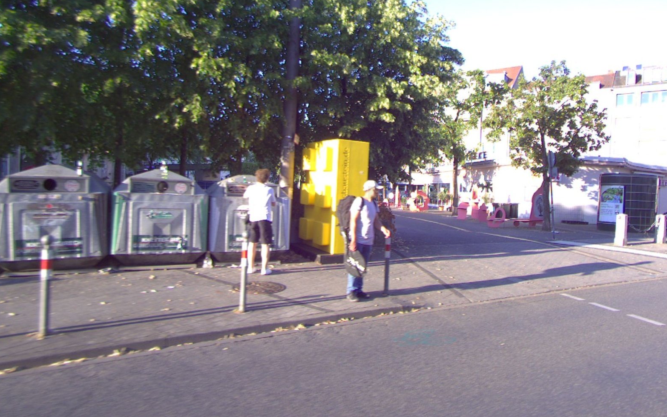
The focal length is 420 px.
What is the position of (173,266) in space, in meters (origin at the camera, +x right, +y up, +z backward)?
(-2.72, -0.94, -7.28)

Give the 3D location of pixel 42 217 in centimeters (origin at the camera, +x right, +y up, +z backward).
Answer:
(-432, -12, -637)

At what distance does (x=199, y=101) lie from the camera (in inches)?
311

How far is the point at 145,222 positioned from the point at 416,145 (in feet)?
22.7

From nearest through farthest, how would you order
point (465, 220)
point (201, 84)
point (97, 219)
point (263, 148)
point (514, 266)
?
point (97, 219) → point (201, 84) → point (514, 266) → point (263, 148) → point (465, 220)

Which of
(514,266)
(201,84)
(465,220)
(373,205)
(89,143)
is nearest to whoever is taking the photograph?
(373,205)

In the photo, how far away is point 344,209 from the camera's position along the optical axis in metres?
6.08

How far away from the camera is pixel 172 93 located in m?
7.92

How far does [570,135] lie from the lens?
63.1ft

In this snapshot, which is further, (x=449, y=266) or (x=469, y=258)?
(x=469, y=258)

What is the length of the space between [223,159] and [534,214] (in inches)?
687

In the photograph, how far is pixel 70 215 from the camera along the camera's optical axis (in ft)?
21.4

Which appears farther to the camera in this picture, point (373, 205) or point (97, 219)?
point (97, 219)

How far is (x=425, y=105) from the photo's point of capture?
10649mm

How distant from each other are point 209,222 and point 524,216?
1838 cm

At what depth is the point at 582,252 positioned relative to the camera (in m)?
11.7

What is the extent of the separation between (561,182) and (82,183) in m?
26.0

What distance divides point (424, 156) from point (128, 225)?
686cm

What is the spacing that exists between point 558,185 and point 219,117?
75.8ft

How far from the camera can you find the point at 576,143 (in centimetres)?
1949

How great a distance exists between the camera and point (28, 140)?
828cm

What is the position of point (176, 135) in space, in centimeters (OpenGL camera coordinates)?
(-404, 181, -1088)

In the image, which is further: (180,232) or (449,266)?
(449,266)
